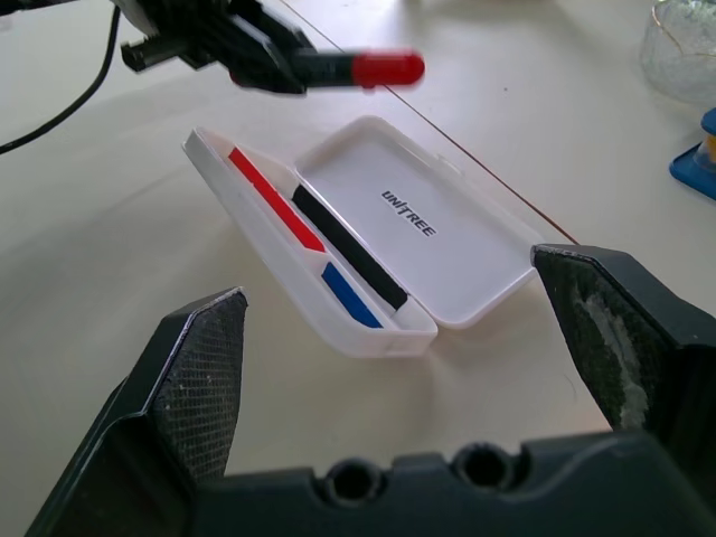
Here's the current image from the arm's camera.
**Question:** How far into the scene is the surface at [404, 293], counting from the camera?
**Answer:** The camera is 10.2 in from the surface at [404, 293].

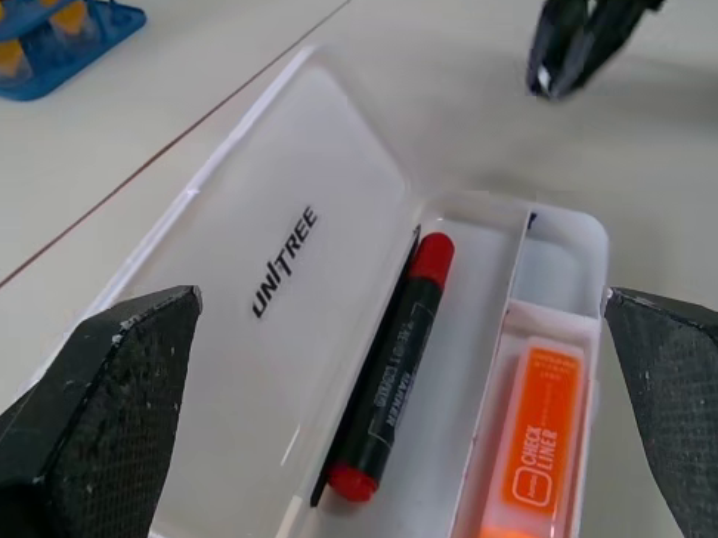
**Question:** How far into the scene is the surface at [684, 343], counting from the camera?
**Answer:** The camera is 3.1 in from the surface at [684, 343].

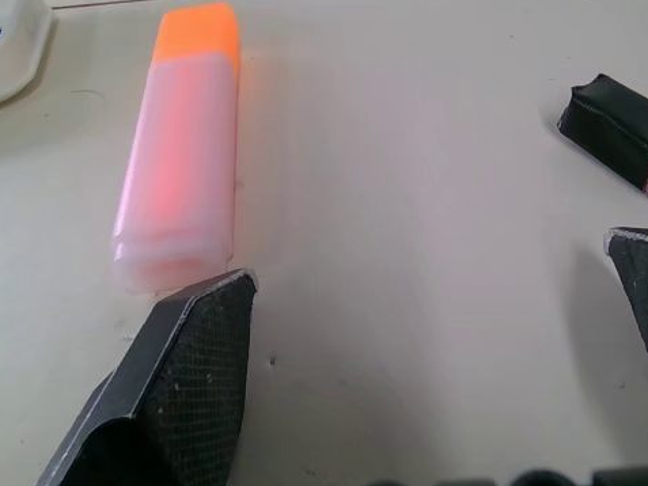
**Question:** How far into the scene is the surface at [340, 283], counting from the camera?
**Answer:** The camera is 4.4 in from the surface at [340, 283].

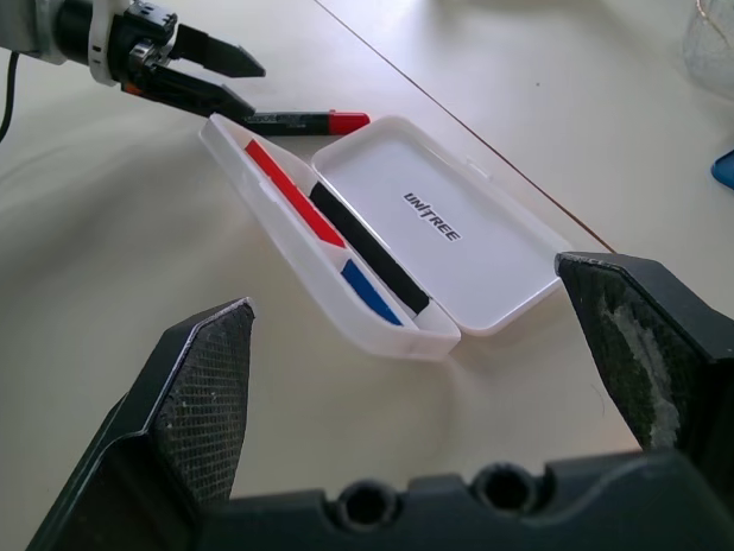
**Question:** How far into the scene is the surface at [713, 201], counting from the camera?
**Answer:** The camera is 13.9 in from the surface at [713, 201].

